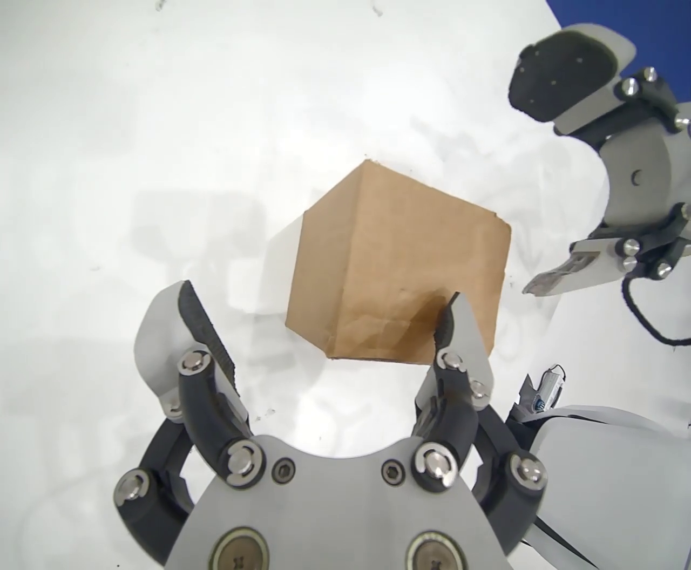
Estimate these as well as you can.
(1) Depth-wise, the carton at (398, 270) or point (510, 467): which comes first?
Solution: point (510, 467)
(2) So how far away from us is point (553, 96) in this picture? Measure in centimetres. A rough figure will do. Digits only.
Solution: 13
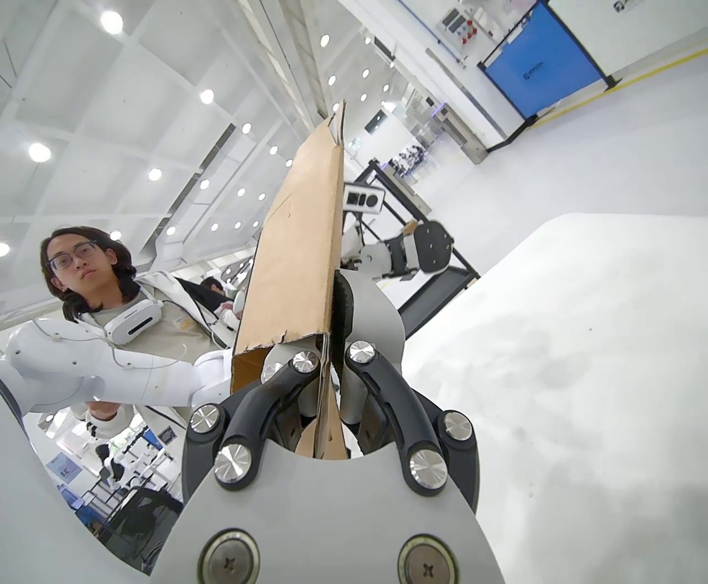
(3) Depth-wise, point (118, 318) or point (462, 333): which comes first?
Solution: point (462, 333)
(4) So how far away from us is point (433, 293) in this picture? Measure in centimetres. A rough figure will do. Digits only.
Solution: 136
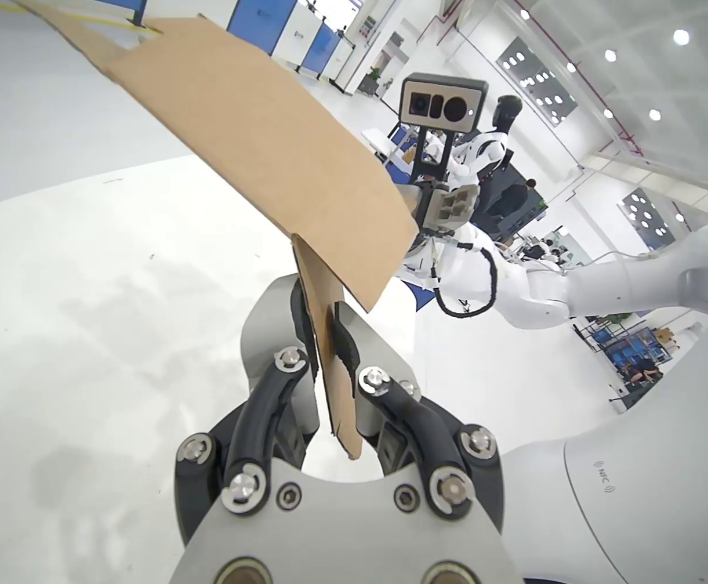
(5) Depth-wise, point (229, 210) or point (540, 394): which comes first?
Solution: point (229, 210)
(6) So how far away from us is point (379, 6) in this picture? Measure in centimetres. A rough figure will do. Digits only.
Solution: 477
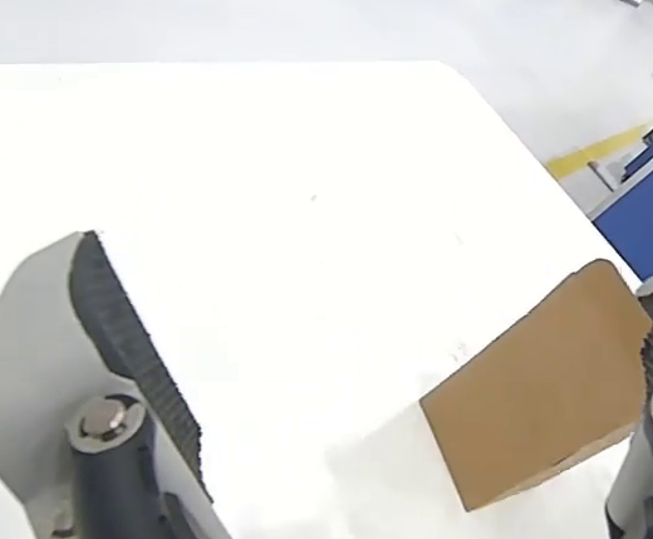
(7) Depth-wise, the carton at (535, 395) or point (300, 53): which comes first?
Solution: carton at (535, 395)
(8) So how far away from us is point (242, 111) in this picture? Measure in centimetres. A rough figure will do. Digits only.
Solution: 50
